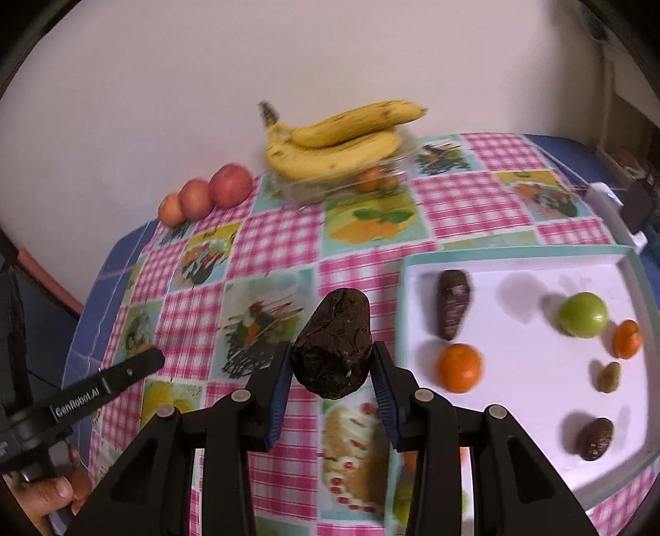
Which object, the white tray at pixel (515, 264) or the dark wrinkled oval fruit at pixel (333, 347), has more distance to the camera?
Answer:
The white tray lies farther out.
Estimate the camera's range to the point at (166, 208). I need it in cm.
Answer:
Looks like 40.5 cm.
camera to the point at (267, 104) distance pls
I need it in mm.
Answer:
Close to 258 mm.
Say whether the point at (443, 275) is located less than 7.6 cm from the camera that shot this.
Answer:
Nope
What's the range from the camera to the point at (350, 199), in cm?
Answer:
Roughly 31.1 cm.
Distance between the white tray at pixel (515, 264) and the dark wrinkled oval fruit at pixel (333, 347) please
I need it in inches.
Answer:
They're about 7.6 in apart.
